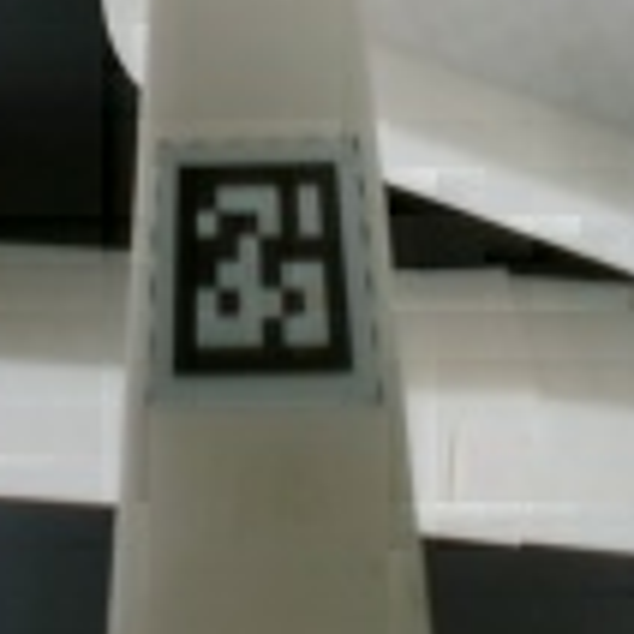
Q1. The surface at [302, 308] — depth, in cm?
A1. 9 centimeters.

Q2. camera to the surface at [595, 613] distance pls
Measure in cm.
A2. 25 centimeters.

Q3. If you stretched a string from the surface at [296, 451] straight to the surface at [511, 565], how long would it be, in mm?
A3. 175 millimeters.

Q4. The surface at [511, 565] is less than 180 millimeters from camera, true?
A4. Nope.

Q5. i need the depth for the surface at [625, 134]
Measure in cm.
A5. 20 centimeters.

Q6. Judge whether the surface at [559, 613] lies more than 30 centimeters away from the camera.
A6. Nope.

